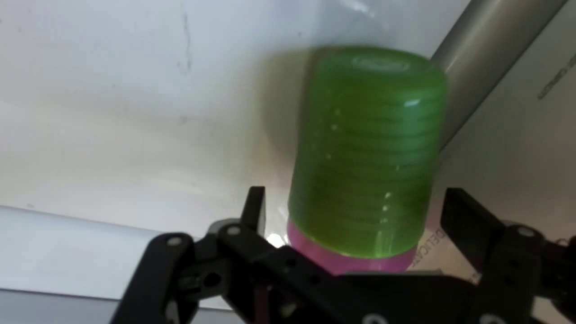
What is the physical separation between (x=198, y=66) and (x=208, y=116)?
29mm

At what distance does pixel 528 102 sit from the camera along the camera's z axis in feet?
0.527

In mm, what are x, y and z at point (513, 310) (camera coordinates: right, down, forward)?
(49, 32, 72)

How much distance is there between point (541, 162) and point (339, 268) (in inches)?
4.24

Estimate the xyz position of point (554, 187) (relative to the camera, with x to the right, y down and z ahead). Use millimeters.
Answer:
(122, 11, 153)

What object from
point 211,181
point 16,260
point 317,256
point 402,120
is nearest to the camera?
point 402,120

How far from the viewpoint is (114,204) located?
8.38 inches

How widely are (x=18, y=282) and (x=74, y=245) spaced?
0.061m

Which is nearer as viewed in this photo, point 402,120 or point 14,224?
point 402,120

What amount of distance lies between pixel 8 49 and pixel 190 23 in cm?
8.1

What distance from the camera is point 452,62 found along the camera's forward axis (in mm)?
180

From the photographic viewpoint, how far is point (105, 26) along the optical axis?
147 millimetres

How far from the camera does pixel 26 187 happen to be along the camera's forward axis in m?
0.196

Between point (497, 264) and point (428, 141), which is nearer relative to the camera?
point (497, 264)

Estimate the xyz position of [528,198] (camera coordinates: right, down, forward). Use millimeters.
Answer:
(115, 17, 160)

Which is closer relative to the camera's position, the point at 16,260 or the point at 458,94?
the point at 458,94

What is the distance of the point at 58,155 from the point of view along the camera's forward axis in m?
0.185

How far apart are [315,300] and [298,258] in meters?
0.018

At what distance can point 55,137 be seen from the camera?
17.7 centimetres

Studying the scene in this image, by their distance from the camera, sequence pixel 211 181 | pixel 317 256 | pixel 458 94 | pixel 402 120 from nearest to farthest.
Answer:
pixel 402 120 < pixel 317 256 < pixel 458 94 < pixel 211 181

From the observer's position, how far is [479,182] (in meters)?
0.178

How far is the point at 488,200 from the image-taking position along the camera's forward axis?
174mm

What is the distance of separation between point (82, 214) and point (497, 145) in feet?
0.822
